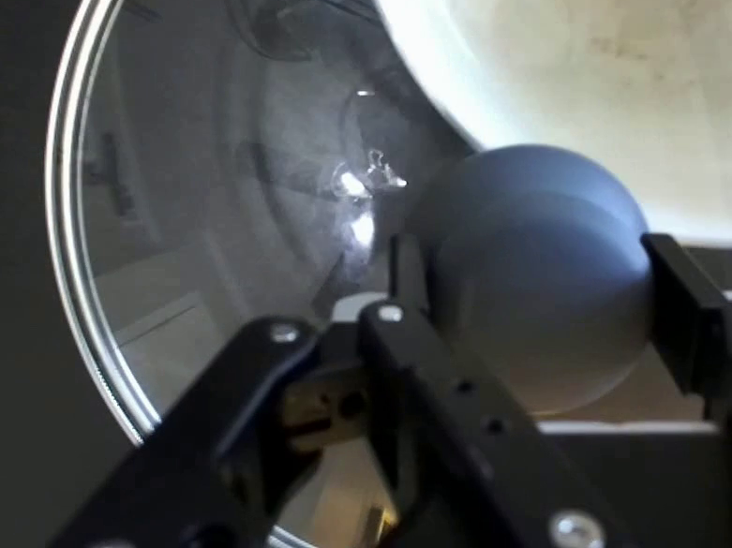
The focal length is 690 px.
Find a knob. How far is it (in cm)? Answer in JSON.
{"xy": [542, 276], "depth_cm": 15.1}
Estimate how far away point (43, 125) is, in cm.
32.3
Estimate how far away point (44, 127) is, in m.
0.324
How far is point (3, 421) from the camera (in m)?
0.369
